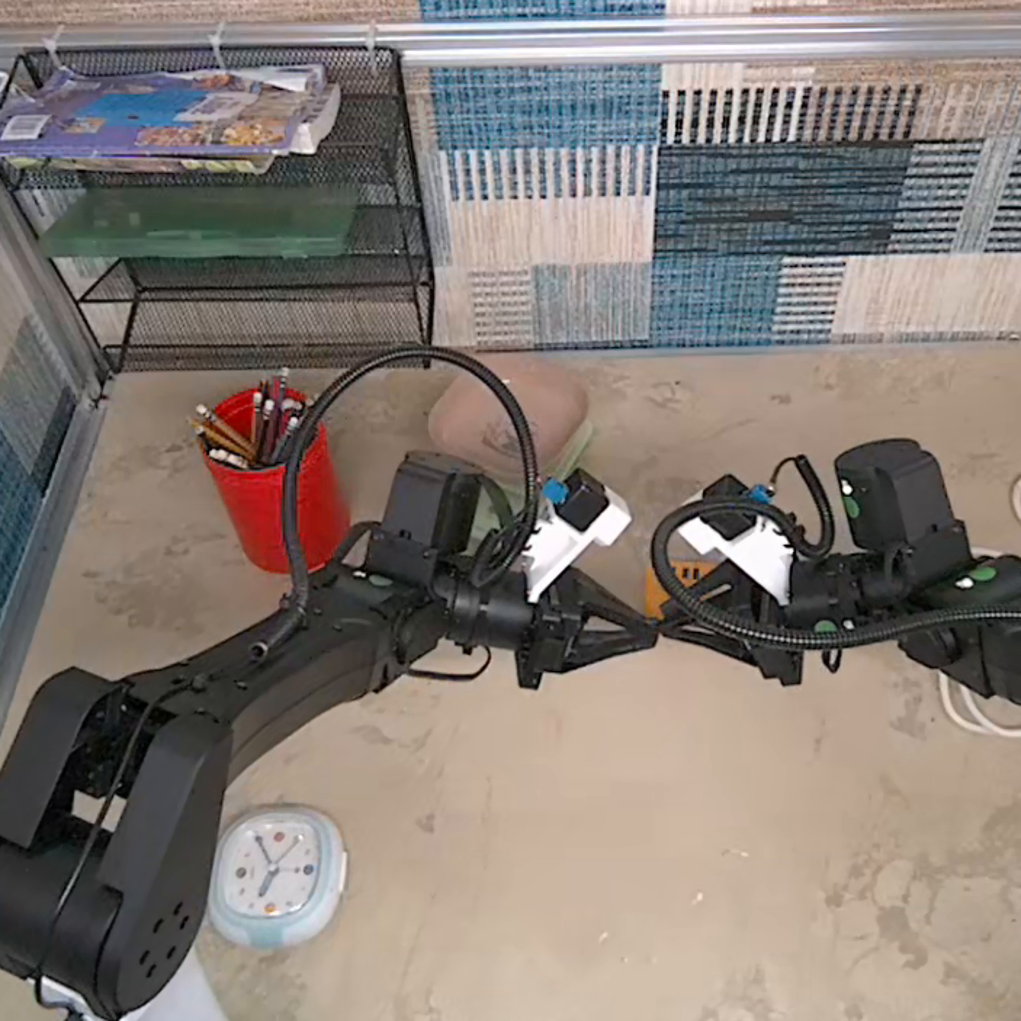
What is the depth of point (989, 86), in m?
1.026
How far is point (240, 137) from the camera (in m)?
0.816
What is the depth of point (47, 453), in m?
1.193
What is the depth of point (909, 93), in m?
1.038
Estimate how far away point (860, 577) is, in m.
0.753
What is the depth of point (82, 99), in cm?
90.8
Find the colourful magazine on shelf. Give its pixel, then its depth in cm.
(238, 119), 83.0 cm
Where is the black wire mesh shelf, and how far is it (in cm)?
(321, 253), 95.1 cm
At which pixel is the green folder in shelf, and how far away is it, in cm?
(106, 221), 100.8 cm
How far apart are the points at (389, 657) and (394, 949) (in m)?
0.300
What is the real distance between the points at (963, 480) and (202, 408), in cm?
74.1
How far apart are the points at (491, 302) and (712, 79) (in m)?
0.347
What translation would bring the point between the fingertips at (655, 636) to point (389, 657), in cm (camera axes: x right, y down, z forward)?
-17.4, -1.0, -14.1
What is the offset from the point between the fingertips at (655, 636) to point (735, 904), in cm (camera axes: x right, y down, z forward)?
6.6, 21.6, 4.4
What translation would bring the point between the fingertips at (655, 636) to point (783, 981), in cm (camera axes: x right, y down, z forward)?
9.6, 25.8, 0.5
